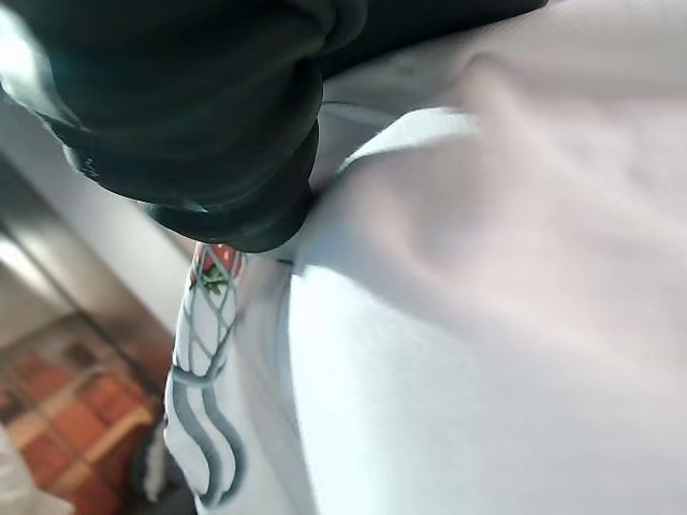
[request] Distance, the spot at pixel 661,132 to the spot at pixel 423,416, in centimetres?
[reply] 10.6 cm
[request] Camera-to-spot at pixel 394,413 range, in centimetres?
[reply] Somewhere near 8.8 cm.
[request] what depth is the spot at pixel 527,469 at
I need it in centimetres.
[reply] That's 8.1 cm.
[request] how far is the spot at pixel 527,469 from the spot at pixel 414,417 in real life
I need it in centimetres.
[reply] Around 2.8 cm, point to point.
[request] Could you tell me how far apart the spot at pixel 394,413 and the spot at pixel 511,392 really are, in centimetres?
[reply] Looks like 2.9 cm.
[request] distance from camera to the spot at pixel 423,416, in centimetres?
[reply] About 8.6 cm.
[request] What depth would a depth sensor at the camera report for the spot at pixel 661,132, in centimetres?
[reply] Approximately 9.6 cm.
